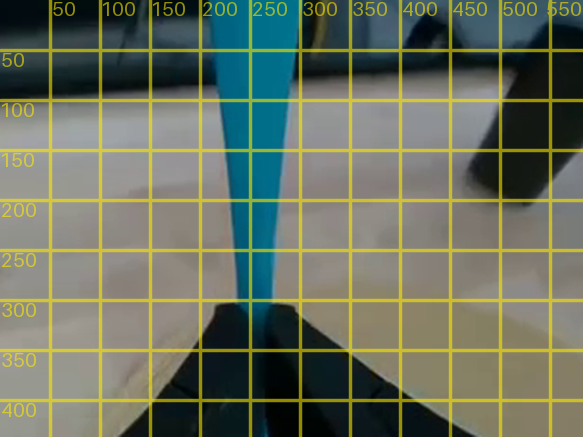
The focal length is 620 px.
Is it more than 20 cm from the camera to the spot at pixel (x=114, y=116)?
Yes.
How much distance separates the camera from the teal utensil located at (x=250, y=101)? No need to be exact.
About 10 cm.
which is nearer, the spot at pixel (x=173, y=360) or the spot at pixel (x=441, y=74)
The spot at pixel (x=173, y=360).
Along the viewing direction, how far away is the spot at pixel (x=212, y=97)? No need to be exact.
About 52 cm.
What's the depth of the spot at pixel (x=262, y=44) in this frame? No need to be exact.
About 10 cm.
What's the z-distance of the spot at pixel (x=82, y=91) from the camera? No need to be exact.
About 46 cm.
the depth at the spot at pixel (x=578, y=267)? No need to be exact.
About 48 cm.
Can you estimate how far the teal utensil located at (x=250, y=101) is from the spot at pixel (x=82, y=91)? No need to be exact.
About 40 cm.
